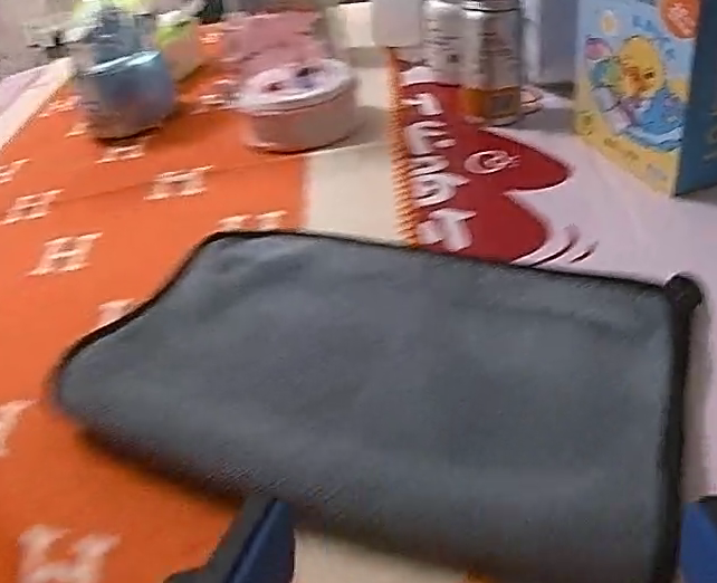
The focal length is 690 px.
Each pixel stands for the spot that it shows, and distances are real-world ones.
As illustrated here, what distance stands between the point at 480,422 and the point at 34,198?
0.48 m

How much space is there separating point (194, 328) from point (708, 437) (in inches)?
10.63

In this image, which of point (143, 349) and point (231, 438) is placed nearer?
point (231, 438)

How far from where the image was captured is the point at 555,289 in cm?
36.9

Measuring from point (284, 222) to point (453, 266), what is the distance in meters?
0.14

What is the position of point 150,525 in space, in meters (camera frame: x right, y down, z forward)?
(-0.097, 0.103, 0.286)

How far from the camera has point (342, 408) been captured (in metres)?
0.31

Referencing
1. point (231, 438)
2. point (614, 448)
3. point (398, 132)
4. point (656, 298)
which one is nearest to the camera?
point (614, 448)

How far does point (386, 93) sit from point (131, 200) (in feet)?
0.88

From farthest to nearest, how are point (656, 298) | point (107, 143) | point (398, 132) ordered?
point (107, 143)
point (398, 132)
point (656, 298)

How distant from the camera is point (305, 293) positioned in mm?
390

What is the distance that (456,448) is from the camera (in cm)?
28.0

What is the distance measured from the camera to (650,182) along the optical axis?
46.4 cm

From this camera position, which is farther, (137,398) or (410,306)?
(410,306)

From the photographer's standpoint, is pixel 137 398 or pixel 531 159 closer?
pixel 137 398

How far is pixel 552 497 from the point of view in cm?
24.3

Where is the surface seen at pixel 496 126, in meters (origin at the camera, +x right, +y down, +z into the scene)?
(0.115, -0.142, 0.564)

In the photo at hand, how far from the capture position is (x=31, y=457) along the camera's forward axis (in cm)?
32.9

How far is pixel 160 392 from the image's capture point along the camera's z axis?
0.32 m

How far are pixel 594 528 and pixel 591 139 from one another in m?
0.37

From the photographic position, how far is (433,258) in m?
0.41

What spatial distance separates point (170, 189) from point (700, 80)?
16.16 inches

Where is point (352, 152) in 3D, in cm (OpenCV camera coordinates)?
(-0.7, -11.3, 55.1)
